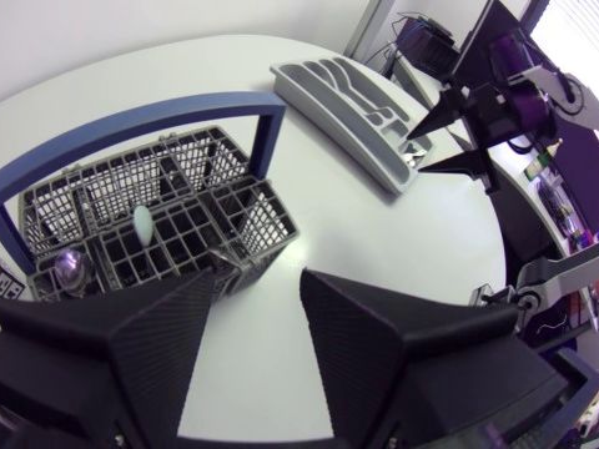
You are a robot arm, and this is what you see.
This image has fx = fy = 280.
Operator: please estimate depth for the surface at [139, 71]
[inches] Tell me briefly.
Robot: Seen from the camera, the surface at [139, 71] lies at a depth of 18 in.
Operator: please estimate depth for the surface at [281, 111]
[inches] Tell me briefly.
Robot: Seen from the camera, the surface at [281, 111] lies at a depth of 7 in.
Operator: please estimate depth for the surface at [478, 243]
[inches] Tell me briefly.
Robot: Seen from the camera, the surface at [478, 243] lies at a depth of 22 in.
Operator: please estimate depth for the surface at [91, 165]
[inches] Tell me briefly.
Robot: Seen from the camera, the surface at [91, 165] lies at a depth of 8 in.
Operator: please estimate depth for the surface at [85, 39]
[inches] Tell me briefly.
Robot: Seen from the camera, the surface at [85, 39] lies at a depth of 14 in.
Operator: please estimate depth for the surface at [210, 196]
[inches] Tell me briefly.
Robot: Seen from the camera, the surface at [210, 196] lies at a depth of 9 in.
